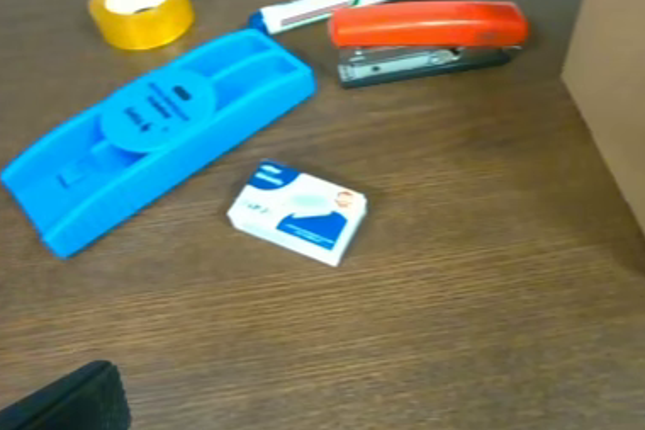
Locate a small white carton with one point.
(296, 213)
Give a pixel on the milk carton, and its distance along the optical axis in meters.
There isn't a milk carton in this view.
